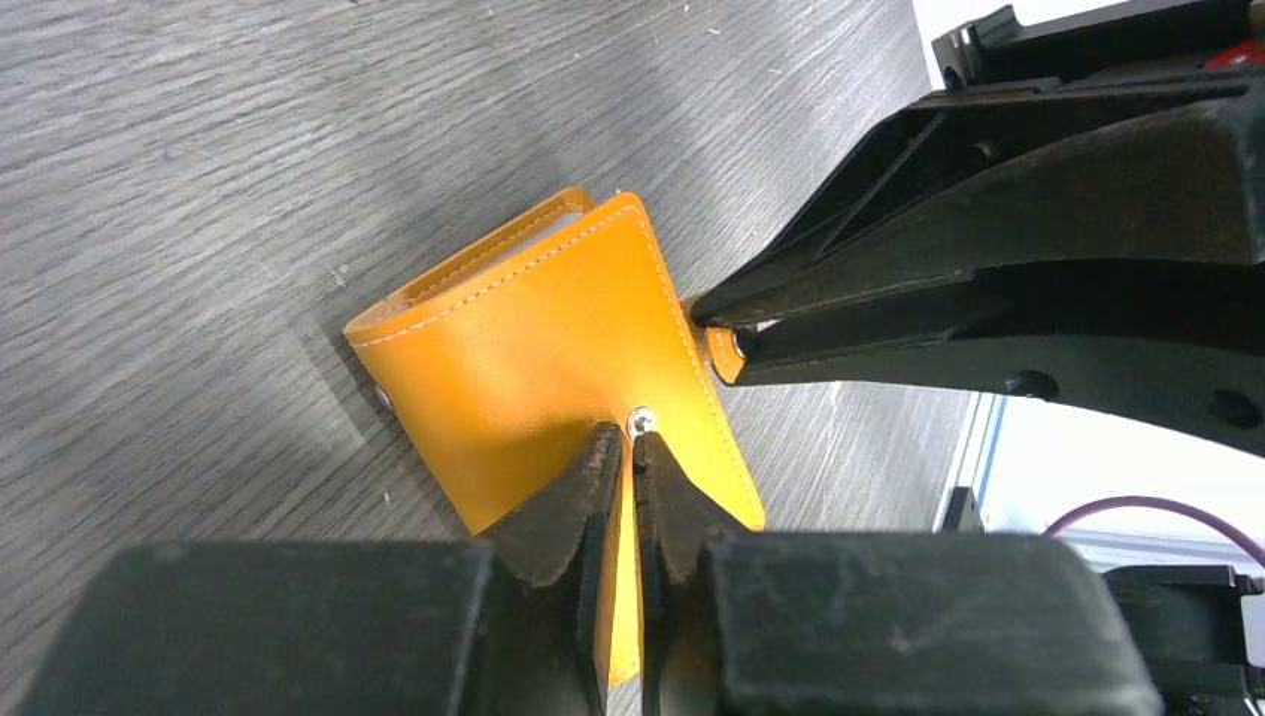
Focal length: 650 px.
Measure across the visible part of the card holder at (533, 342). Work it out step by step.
Physical size: about 6.9 cm
Edges: (421, 454), (694, 346)
Size in pixels = sqrt((694 - 421)^2 + (454 - 346)^2) = 294 px
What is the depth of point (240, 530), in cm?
11.6
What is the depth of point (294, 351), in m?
0.125
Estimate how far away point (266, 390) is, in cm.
12.1
